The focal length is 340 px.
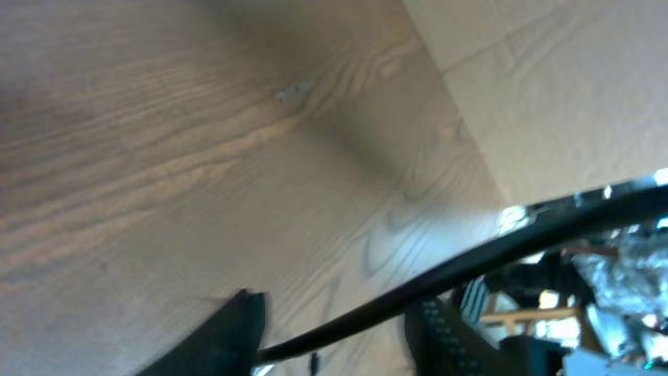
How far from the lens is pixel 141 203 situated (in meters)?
0.286

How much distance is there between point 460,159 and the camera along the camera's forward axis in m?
0.789

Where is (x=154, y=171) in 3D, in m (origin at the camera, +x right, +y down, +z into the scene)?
(-0.162, -0.015, 0.302)

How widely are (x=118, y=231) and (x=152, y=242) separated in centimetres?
2.7

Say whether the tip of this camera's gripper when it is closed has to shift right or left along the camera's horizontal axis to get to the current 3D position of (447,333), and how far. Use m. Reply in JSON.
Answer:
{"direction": "right", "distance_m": 0.023}

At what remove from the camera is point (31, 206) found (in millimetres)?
236

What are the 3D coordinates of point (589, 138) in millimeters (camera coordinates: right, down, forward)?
(598, -119, 794)

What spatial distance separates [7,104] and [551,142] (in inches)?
38.31

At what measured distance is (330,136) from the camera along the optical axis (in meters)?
0.484

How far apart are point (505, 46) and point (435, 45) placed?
161 millimetres

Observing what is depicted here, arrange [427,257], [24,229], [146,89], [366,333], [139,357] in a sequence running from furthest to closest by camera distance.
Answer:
[427,257]
[366,333]
[146,89]
[139,357]
[24,229]

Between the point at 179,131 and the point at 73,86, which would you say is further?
the point at 179,131

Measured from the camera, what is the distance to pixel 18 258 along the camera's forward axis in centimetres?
22.4

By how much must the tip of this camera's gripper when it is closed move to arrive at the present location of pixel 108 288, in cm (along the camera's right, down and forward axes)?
(-17.2, 4.2, 15.8)

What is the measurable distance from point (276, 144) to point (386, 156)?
8.91 inches

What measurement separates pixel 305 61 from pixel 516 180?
694mm

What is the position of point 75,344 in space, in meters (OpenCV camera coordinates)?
(-0.181, 0.108, 0.232)

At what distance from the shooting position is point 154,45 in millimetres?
335

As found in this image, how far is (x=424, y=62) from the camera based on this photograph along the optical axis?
2.638 ft

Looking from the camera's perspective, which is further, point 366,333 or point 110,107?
point 366,333

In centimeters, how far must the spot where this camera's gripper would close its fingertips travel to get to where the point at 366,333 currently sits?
36.6

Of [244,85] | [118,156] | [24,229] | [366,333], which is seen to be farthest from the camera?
[366,333]

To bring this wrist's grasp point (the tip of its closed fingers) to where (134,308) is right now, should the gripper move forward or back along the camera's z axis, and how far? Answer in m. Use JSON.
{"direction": "forward", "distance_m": 0.166}

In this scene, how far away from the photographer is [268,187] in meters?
0.385

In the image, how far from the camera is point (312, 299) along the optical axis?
38.4cm

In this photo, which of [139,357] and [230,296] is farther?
[230,296]

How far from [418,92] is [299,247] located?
48.9 cm
